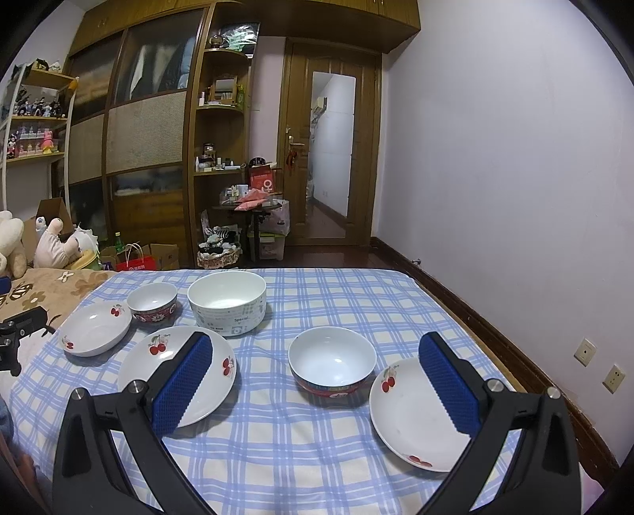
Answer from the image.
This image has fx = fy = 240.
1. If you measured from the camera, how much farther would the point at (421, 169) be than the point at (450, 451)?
4.5 ft.
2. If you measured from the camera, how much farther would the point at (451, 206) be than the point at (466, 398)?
4.1 ft.
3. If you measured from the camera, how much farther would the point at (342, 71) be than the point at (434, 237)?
0.8 ft.
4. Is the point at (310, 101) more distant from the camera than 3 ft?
Yes.
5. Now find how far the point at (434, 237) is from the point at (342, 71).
5.6 ft.
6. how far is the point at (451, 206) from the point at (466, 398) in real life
5.0 ft.
